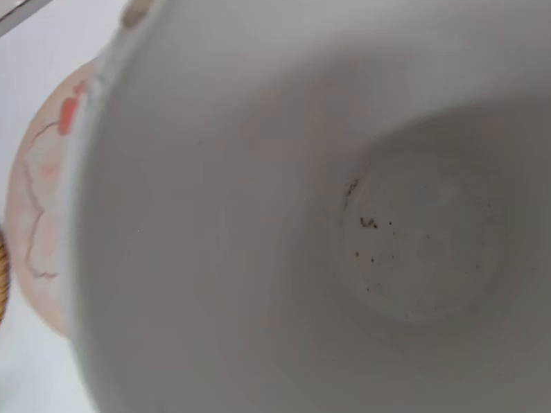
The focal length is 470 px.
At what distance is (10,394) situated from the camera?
34.6 cm

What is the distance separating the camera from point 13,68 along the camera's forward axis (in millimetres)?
385

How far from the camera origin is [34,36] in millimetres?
381

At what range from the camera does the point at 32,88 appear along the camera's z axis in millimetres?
375

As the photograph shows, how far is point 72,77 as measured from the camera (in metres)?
0.357

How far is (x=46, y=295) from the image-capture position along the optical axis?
341 millimetres

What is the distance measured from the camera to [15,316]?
35.3 cm

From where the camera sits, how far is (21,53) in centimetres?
38.4
